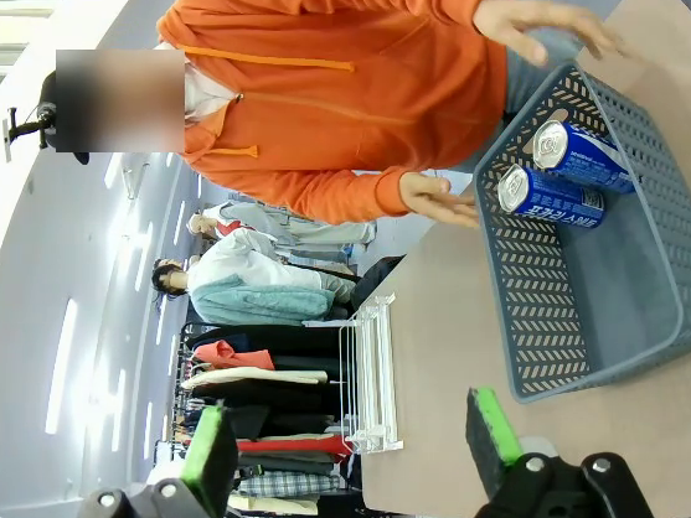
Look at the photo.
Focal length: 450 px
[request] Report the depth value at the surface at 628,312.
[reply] 473 mm
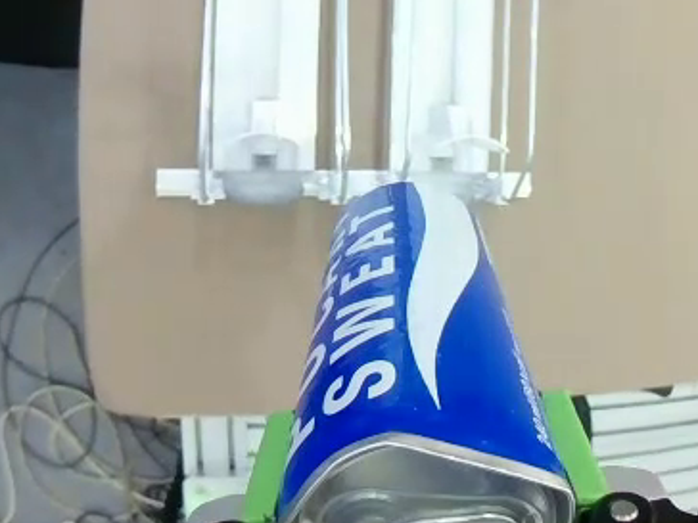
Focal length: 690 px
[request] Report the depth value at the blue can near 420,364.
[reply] 121 mm
